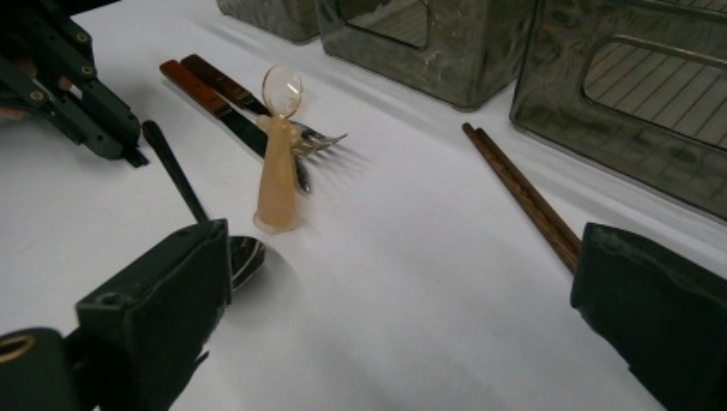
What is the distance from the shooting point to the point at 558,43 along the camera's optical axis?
6.65 inches

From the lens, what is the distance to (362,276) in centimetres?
16.3

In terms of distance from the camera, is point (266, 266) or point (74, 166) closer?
point (266, 266)

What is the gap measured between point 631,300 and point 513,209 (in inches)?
4.22

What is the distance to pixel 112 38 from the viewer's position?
389 millimetres

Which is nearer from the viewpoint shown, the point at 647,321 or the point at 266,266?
the point at 647,321

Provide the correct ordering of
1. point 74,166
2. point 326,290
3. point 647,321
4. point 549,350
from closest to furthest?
point 647,321
point 549,350
point 326,290
point 74,166

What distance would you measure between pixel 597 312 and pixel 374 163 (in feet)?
0.475

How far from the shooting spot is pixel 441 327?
0.470 feet

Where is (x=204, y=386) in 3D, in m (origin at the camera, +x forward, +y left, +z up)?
(0.139, 0.059, -0.068)

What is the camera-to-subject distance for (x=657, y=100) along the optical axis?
216 millimetres

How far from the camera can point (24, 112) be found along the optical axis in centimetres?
21.5

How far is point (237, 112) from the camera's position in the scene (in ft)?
0.826

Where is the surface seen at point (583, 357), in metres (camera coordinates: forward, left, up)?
(0.129, -0.077, -0.053)

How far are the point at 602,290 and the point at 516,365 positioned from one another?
2.52 inches

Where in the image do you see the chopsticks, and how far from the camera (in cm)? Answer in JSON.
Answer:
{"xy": [522, 194], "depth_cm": 17.9}

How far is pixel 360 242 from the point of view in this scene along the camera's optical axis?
0.575 ft

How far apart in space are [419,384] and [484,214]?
8.4 centimetres
